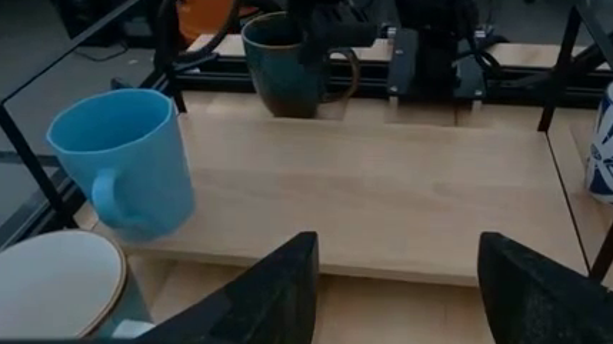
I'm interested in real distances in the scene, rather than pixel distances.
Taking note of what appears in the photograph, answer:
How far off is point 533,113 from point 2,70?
10.019 feet

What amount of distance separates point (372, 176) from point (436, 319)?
14.1 centimetres

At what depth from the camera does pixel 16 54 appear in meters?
2.961

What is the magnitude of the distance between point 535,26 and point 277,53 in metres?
2.808

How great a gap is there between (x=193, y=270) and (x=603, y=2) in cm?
343.4

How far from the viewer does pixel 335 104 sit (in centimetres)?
60.5

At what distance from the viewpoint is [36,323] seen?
0.258m

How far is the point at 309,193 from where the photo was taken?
0.421 m

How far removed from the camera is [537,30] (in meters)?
2.728

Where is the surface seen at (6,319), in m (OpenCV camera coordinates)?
(-0.156, 0.077, 0.262)

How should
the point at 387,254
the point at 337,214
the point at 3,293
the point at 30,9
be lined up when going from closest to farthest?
the point at 3,293 < the point at 387,254 < the point at 337,214 < the point at 30,9

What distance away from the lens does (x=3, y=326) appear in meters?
0.259

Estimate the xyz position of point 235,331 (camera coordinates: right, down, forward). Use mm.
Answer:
(-9, 21, 63)

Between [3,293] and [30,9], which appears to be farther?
[30,9]

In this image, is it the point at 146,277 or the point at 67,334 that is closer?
the point at 67,334

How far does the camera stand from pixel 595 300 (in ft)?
0.215

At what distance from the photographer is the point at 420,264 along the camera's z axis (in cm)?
34.7

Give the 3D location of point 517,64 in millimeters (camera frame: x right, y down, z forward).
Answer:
(304, -155, 635)

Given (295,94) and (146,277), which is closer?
(146,277)

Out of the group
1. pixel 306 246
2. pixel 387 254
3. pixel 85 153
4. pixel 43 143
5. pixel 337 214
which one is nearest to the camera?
pixel 306 246

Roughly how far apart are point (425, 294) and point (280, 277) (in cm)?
32.4

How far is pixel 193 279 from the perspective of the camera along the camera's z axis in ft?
1.372

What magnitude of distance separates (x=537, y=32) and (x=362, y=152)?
277.0cm
